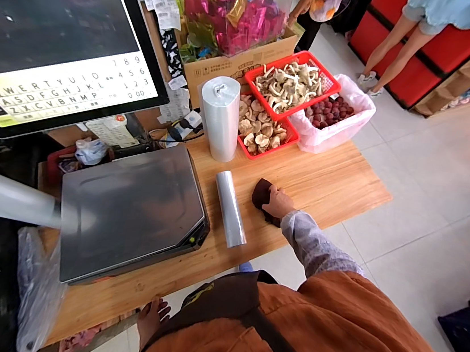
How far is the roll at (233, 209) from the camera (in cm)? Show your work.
Edges: (223, 171), (236, 246)
Physical size ≈ 25.4 cm
Apparent size = √((236 − 223)² + (246 − 171)²) = 76 px
Focal length ≈ 200 px
Depth = focal length × physical size ÷ apparent size = 200 × 25.4 ÷ 76 = 66.8 cm
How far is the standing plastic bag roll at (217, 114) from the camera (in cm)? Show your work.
Edges: (219, 76), (219, 161)
Physical size ≈ 28.0 cm
Apparent size = 161 − 76 = 85 px
Depth = focal length × physical size ÷ apparent size = 200 × 28.0 ÷ 85 = 65.9 cm
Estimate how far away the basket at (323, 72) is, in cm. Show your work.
Edges: (255, 98), (323, 66)
Physical size ≈ 28.2 cm
Apparent size = √((323 − 255)² + (98 − 66)²) = 75 px
Depth = focal length × physical size ÷ apparent size = 200 × 28.2 ÷ 75 = 75.2 cm
